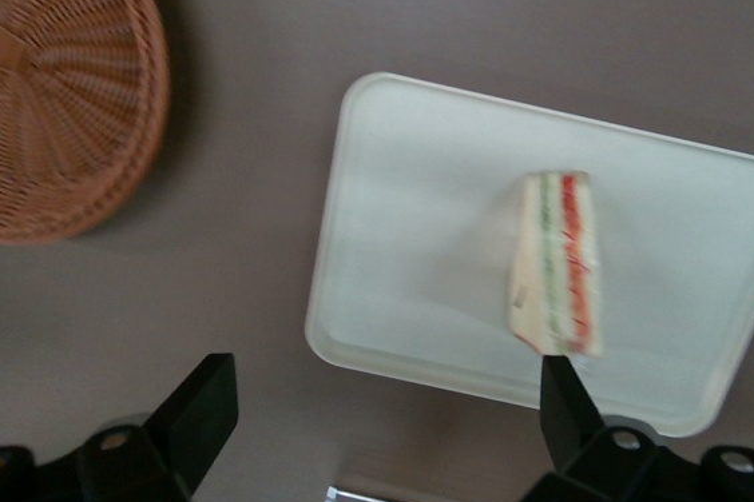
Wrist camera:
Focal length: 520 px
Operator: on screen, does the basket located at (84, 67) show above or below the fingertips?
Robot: Above
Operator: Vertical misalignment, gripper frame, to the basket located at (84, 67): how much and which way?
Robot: Up by 0.111m
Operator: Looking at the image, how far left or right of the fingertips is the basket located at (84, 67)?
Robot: Left by 0.262m
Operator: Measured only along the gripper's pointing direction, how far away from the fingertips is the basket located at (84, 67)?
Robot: 0.269m
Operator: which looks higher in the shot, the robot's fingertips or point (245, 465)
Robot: The robot's fingertips
